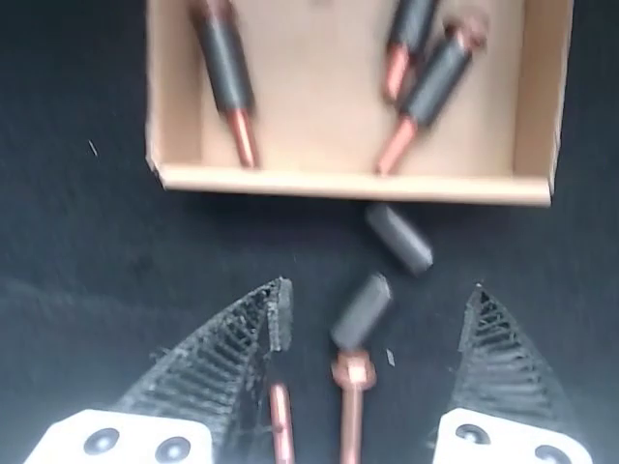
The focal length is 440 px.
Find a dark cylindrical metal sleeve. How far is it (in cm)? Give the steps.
Pixel: (448, 63)
Opposite edges: (413, 119), (461, 44)
Size in the image = sqrt((461 - 413)^2 + (119 - 44)^2) = 89 px
Real size ≈ 3.7 cm
Depth = focal length * real size / size in the image = 440 * 3.7 / 89 = 18.3 cm
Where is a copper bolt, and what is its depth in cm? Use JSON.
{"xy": [353, 371], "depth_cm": 20.8}
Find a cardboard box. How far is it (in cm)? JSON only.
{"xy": [314, 52], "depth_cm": 20.6}
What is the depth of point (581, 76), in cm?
19.8
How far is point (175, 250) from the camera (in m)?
0.227
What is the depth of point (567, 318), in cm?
21.0
